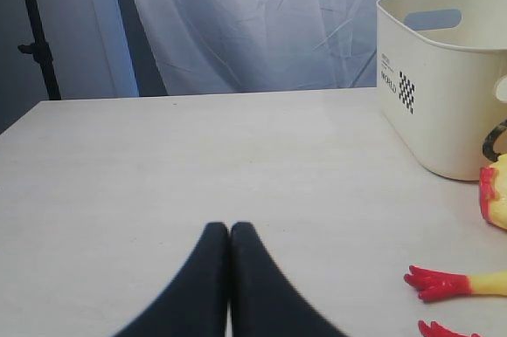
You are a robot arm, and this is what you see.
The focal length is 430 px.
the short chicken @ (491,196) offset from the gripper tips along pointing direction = 9.3in
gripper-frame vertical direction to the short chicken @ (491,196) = Down
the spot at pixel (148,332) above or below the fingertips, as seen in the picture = Below
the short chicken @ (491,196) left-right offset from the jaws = Right 9.1in
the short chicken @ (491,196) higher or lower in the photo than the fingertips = Higher
